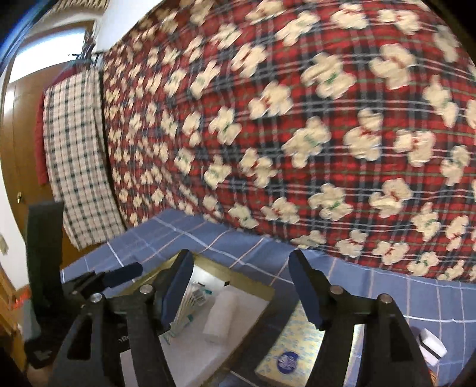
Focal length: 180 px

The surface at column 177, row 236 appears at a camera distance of 17.8 inches.
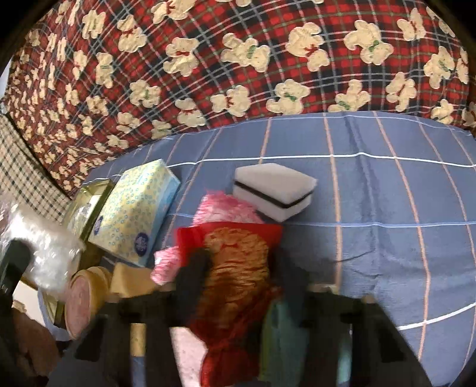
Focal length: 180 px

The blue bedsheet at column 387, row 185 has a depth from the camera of 5.7 inches.
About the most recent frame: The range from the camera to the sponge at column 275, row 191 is 5.1 inches.
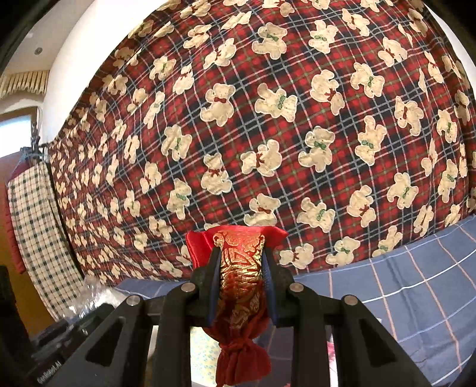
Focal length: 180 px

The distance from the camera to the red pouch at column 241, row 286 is 3.8 inches.
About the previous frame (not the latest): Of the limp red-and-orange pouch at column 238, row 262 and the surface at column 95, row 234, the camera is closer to the limp red-and-orange pouch at column 238, row 262.
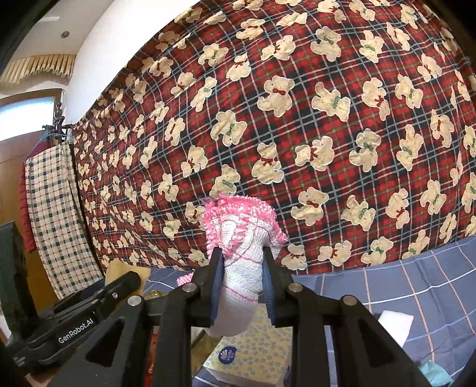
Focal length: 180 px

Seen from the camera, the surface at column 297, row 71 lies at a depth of 9.5 inches.
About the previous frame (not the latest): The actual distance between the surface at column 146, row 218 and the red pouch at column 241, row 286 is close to 15.1 inches.
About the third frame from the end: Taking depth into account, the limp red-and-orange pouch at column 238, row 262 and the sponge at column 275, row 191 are 2.3 inches apart.
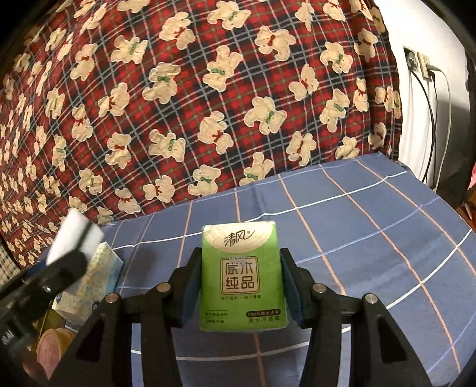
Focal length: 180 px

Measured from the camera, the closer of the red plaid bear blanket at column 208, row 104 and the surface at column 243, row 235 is the surface at column 243, row 235.
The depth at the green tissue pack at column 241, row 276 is 3.8 inches.
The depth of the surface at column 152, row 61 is 8.0 inches.
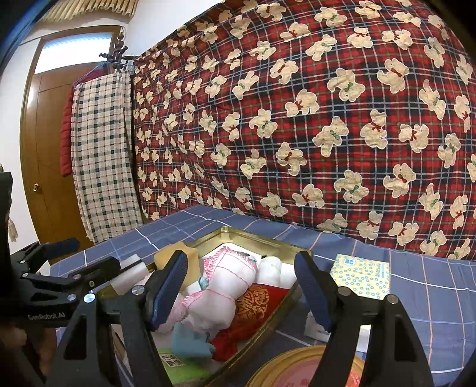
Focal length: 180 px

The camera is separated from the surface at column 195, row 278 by 10.9 inches.
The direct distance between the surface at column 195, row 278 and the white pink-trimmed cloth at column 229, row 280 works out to 4.5 inches.
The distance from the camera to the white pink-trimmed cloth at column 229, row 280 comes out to 7.4 inches.
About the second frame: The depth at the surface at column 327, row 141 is 8.2 inches.
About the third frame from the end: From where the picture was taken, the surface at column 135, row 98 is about 16.2 inches away.
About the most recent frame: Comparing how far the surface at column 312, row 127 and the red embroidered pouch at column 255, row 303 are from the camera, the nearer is the red embroidered pouch at column 255, row 303.
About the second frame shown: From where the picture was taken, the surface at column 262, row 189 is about 5.3 inches away.
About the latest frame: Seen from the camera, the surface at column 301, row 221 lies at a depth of 17.0 inches.
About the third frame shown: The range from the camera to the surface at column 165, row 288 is 17.7 inches.
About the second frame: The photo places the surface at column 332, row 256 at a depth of 5.2 inches.
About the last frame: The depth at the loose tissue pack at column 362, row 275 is 7.3 inches.
